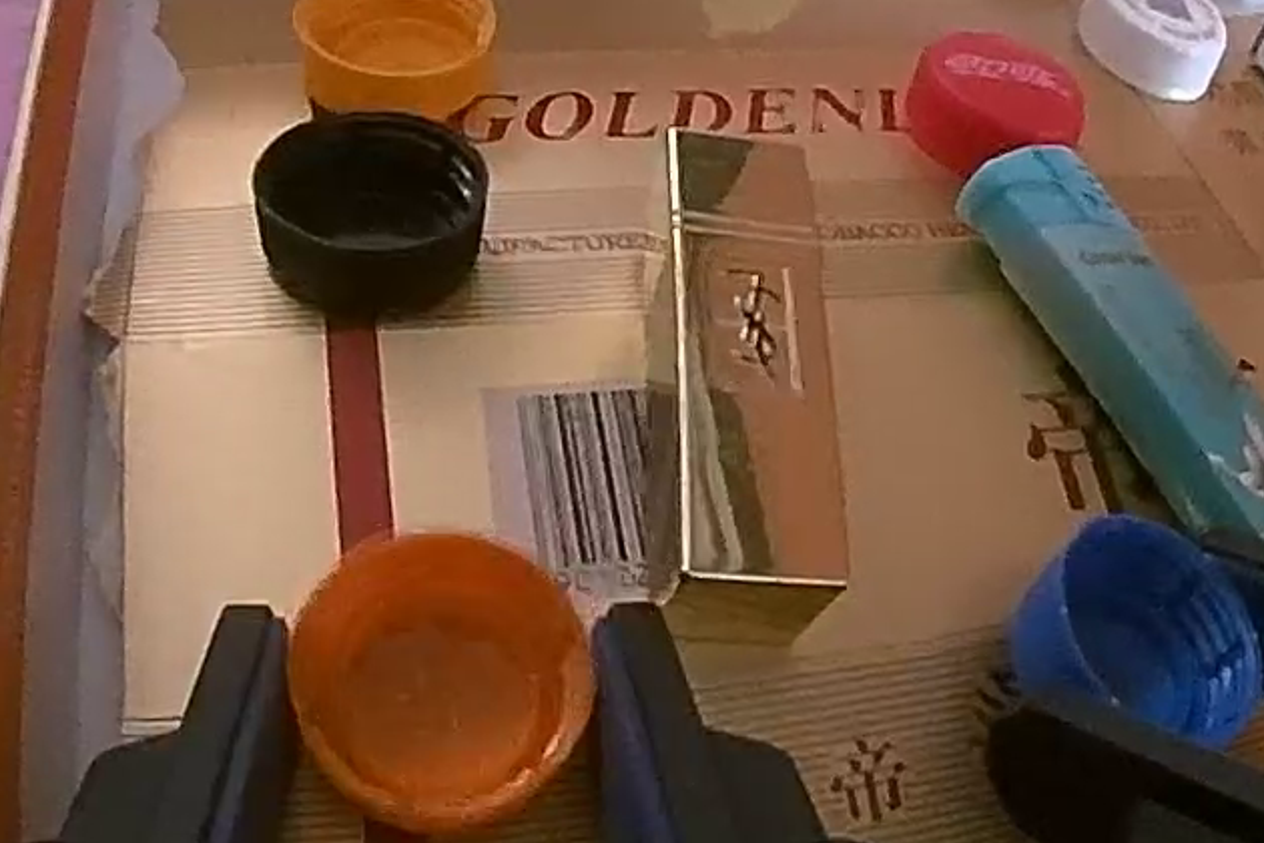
- Set the gripper width for the orange bottle cap at (434,663): how wide is it?
(A) 3 centimeters
(B) 1 centimeter
(C) 6 centimeters
- (A) 3 centimeters
- Please report the distance between the lens and the orange bottle cap at (434,663).
(A) 26 centimeters
(B) 12 centimeters
- (B) 12 centimeters
- Depth estimate for the red cap at (980,93), please.
(A) 80 centimeters
(B) 38 centimeters
(C) 18 centimeters
- (C) 18 centimeters
- Could you figure out which of the teal box and the white cap at (1146,29) is farther away?
(A) the white cap
(B) the teal box
- (A) the white cap
- Estimate the true distance between the orange bottle cap at (434,663) and the white cap at (1146,29).
(A) 18 centimeters
(B) 74 centimeters
(C) 36 centimeters
- (A) 18 centimeters
